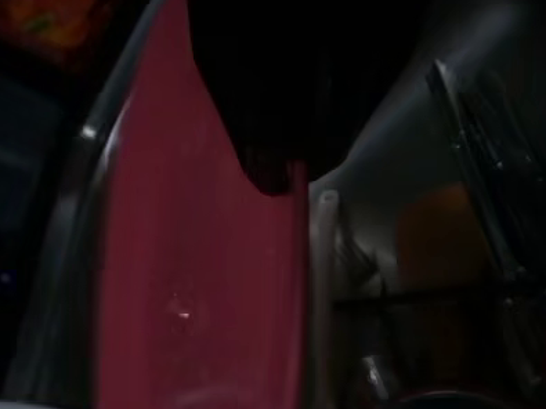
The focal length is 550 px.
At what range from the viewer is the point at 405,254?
39.0cm

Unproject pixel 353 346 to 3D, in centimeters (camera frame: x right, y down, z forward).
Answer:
(5.7, 10.1, 38.5)

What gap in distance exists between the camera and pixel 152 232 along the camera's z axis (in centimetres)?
23.3

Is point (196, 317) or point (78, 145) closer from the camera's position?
point (196, 317)

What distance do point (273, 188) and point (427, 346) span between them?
266 millimetres

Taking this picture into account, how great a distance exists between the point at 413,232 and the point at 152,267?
0.713 feet

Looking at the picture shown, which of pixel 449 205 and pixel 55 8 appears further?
pixel 55 8

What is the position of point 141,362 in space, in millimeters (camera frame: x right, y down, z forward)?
(-56, 67, 225)

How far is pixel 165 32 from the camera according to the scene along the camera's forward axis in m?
0.203

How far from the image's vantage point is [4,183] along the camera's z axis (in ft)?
1.494

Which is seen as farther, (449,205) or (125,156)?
(449,205)

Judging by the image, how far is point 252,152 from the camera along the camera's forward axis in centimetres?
8.5

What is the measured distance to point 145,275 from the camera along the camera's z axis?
0.775 ft

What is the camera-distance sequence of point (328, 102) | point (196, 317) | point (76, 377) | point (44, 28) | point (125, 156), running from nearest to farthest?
point (328, 102), point (196, 317), point (125, 156), point (76, 377), point (44, 28)

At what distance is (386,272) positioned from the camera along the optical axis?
406 millimetres

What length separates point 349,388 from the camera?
36.6 centimetres

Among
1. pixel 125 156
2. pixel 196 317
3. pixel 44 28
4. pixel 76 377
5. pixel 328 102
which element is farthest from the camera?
pixel 44 28

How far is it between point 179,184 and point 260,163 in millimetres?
133

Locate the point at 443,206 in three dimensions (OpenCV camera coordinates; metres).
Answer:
(0.112, 0.002, 0.370)

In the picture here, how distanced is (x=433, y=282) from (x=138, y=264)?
19.2 centimetres

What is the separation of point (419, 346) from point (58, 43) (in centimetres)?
38.0

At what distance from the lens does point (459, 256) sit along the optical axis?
0.333m

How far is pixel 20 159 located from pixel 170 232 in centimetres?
31.0
